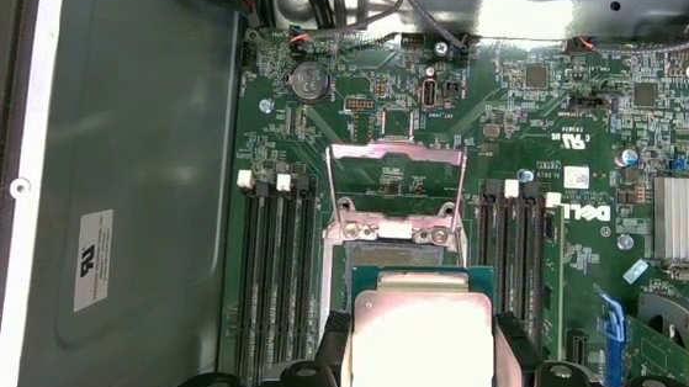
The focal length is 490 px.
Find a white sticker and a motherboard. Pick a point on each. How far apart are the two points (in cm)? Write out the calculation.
White sticker: pixel (91, 286), depth ≈ 15.5 cm
Motherboard: pixel (618, 187), depth ≈ 25.7 cm
Offset in the image plane ≈ 21.7 cm
Depth offset = 25.7 - 15.5 = 10.2 cm
Distance = √(offset in the image plane² + depth offset²) = √(21.7² + 10.2²) = 24.0 cm
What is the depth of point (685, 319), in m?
0.192
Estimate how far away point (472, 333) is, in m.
0.141
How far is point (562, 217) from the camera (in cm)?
25.5
